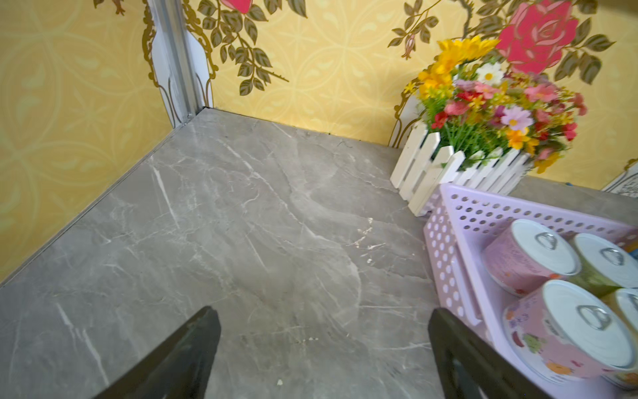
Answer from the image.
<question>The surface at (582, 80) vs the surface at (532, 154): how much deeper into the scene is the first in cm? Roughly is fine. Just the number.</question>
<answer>11</answer>
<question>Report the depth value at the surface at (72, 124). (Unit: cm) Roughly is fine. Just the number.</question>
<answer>29</answer>
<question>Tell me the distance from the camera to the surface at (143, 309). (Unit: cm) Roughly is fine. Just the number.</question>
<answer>22</answer>
